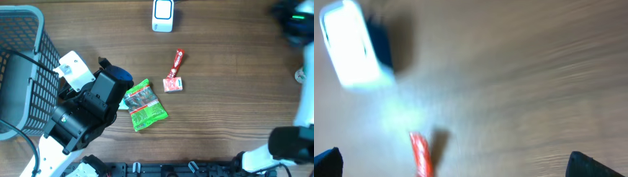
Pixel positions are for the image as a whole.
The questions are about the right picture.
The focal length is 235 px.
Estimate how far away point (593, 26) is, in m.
0.30
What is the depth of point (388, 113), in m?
0.41
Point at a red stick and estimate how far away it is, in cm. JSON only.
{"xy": [421, 166], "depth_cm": 36.6}
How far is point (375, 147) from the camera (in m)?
0.42
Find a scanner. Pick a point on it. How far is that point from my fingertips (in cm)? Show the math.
Where the fingertips would meet: at (453, 161), depth ~ 9.5 cm
Scanner: at (352, 44), depth ~ 36.8 cm
Ahead = object depth - fingertip depth = 36.8 - 9.5 = 27.3 cm
Right of the fingertips ~ -16.1 cm
Down from the fingertips ~ -8.4 cm
Straight-line distance = sqrt(ahead**2 + right**2 + down**2) = sqrt(27.3**2 + (-16.1)**2 + (-8.4)**2) = 32.8 cm
